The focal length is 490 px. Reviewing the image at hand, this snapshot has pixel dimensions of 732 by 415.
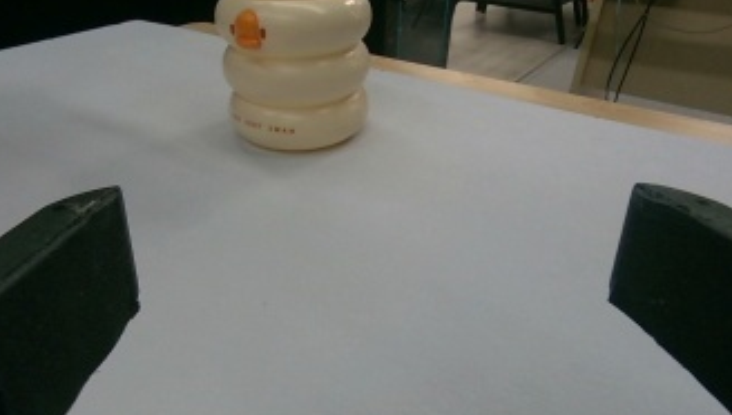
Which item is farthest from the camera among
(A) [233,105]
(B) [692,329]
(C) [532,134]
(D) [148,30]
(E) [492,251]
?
(D) [148,30]

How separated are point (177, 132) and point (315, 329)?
0.756 feet

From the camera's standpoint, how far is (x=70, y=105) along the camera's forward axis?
40.7cm

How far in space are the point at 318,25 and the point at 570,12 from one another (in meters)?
3.856

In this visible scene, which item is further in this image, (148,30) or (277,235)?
(148,30)

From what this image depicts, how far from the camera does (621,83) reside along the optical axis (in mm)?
1432

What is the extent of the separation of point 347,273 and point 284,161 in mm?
123

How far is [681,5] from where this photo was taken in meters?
1.284

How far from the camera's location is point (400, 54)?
180.8 centimetres

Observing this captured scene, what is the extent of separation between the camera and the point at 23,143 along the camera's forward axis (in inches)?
13.66

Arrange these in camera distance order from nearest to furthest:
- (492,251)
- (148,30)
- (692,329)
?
1. (692,329)
2. (492,251)
3. (148,30)

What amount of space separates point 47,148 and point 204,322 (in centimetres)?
23.1

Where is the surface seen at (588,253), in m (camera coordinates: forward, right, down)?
(0.256, 0.114, 0.024)

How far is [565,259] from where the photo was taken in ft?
0.822

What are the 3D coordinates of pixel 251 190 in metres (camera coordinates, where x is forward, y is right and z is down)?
(0.299, -0.072, -0.010)

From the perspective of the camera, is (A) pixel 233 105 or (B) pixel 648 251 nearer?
(B) pixel 648 251

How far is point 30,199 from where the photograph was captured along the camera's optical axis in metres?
0.285

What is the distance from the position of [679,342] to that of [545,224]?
201 millimetres

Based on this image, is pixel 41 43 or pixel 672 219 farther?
pixel 41 43

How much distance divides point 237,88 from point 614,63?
1391mm

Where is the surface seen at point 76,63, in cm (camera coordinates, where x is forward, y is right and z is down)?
(50.4, -31.2, -15.6)

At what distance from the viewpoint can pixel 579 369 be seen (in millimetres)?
194

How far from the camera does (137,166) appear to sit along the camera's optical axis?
32.1cm
